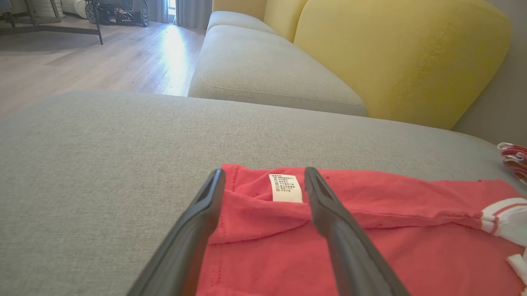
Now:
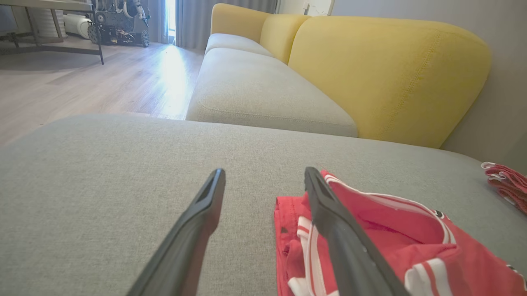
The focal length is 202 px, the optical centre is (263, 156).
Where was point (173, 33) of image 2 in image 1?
[173, 12]
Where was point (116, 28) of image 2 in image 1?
[114, 6]
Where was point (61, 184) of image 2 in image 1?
[55, 158]
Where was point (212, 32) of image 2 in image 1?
[214, 9]
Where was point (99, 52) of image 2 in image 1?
[97, 32]
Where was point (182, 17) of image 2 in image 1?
out of view
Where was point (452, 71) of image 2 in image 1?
[469, 47]
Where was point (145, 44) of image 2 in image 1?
[144, 23]
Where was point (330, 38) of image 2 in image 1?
[339, 12]
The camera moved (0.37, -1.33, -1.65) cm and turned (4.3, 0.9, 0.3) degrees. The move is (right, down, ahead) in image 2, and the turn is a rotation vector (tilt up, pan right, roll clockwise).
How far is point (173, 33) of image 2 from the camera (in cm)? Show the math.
In image 1: (173, 12)
Lens distortion: small
Corrected for the turn = (173, 12) rotated by (-4.3, -0.9, -0.3) degrees = (173, 33)
Disparity in x = 173 - 173 = 0 px, too small to triangulate
Depth ≈ 313.1 cm
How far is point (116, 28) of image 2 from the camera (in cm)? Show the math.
In image 1: (114, 6)
Lens distortion: too large to triangulate
Depth ≈ 244.8 cm
